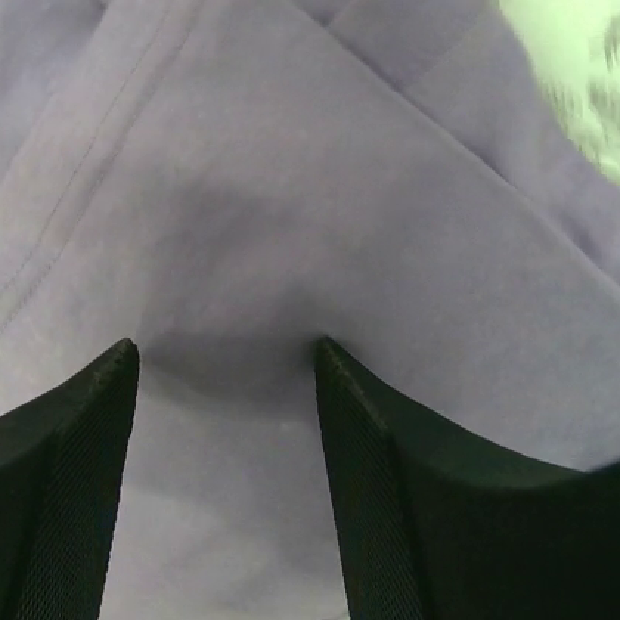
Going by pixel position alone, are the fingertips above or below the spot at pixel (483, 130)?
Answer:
Below.
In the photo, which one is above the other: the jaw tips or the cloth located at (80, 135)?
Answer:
The cloth located at (80, 135).
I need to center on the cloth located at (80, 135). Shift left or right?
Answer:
Left.
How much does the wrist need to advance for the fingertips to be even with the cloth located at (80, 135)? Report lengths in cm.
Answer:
4 cm.
